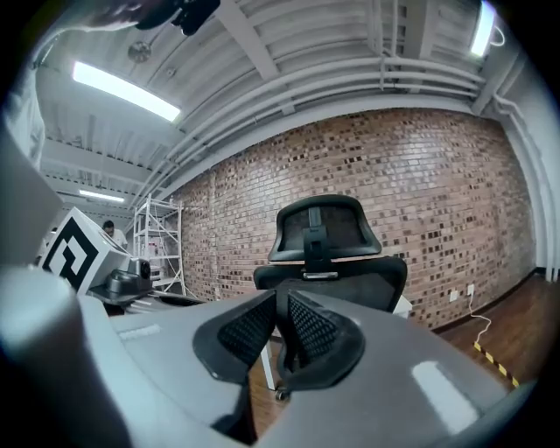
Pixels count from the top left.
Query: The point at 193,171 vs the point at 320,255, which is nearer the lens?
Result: the point at 320,255
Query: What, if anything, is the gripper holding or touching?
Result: The gripper does not appear to be holding anything.
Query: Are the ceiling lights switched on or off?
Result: The ceiling lights are switched on.
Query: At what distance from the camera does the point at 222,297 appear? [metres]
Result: about 1.49 meters
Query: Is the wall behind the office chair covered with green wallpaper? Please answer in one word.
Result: No
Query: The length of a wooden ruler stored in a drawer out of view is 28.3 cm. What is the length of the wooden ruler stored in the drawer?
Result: The wooden ruler is 28.3 cm long.
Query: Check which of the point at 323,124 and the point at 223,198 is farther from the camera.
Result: the point at 223,198
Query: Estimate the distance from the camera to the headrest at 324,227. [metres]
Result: about 0.32 meters
